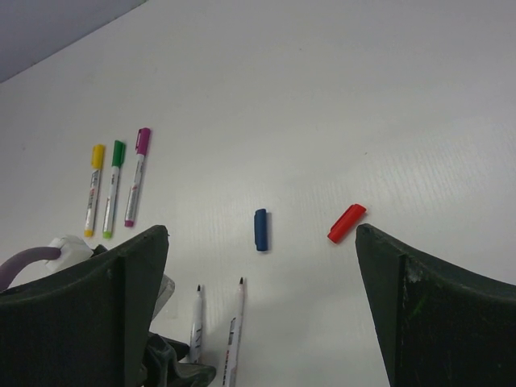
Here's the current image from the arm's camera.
With columns numbered from the left edge, is the column shift that would bring the magenta cap located at (x=143, y=133) to the centre negative or positive? Format: JSON

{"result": "positive"}

Which edge of the image, left or right, should be trimmed inward to remove the red cap located at (x=355, y=211) while keeping the blue cap located at (x=260, y=215)? Format: JSON

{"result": "right"}

Would a left-to-right scan of this photo reach the magenta cap located at (x=143, y=133) before the red cap located at (x=355, y=211)? Format: JSON

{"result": "yes"}

If the image were displayed upside down on a monitor, which of the red cap located at (x=355, y=211) or the magenta cap located at (x=143, y=133) would a viewer see further up the screen? Format: JSON

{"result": "the red cap"}

